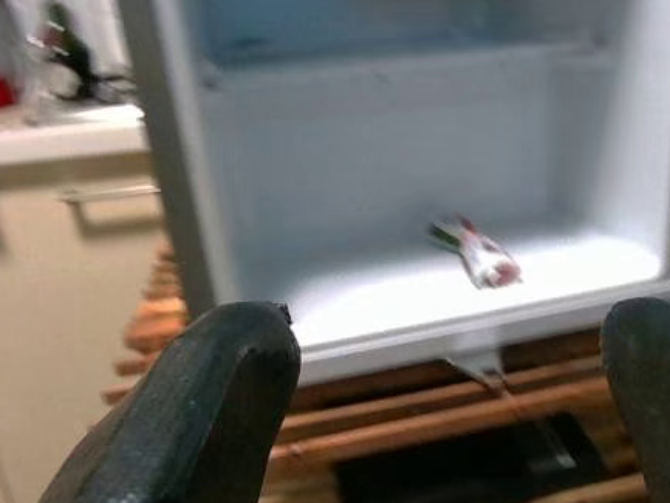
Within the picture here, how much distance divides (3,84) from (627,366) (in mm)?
1257

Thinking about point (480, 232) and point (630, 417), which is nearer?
point (630, 417)

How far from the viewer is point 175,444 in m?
0.06

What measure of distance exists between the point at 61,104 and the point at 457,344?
943mm

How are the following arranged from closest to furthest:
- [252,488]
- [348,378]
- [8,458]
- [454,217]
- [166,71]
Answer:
1. [252,488]
2. [166,71]
3. [348,378]
4. [454,217]
5. [8,458]

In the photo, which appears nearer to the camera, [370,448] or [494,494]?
[370,448]

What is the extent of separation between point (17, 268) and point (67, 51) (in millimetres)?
474

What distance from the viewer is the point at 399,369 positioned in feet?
1.67

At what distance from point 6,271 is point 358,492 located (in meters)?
0.57

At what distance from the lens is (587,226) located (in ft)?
2.01

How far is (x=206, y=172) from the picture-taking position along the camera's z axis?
16.81 inches

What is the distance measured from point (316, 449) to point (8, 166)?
60.6 centimetres

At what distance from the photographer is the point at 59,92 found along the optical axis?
3.866 ft

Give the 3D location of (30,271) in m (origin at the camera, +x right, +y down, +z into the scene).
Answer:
(-0.400, 0.027, 0.874)

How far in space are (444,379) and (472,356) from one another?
0.03m

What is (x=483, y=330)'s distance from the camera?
50.5 centimetres

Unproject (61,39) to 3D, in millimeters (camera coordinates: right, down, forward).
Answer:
(-477, -371, 1160)

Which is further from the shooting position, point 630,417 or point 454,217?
point 454,217

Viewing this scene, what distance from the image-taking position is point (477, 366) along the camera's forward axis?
19.48 inches

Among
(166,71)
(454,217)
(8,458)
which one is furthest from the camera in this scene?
(8,458)

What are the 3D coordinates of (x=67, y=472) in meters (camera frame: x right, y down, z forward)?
(-0.026, 0.022, 0.065)

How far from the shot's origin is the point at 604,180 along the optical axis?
0.57 m

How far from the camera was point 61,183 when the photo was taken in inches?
33.31
